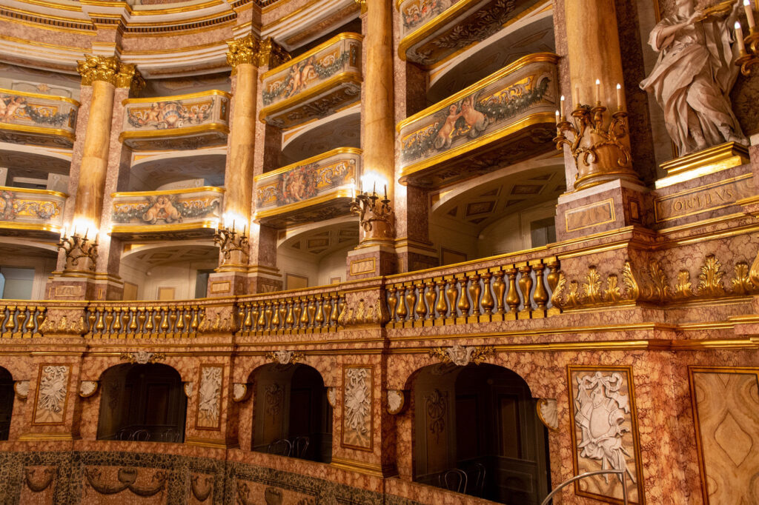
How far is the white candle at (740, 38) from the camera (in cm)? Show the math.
Edges: (736, 21), (742, 55)
True size ≈ 26.0 cm
Size in the image = √((742 − 736)² + (55 − 21)²) = 35 px
Focal length ≈ 520 px
Depth = focal length × true size / size in the image = 520 × 26.0 / 35 = 386.3 cm
